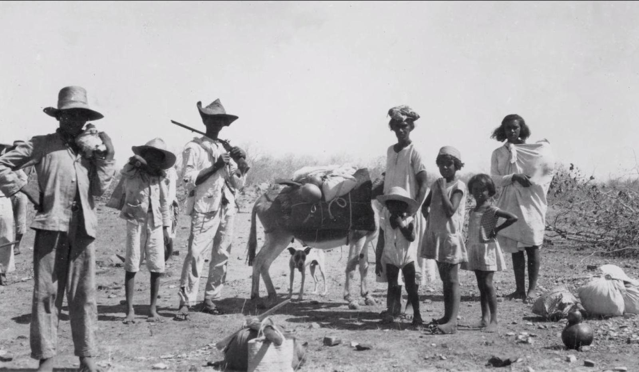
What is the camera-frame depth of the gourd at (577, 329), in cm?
505.9
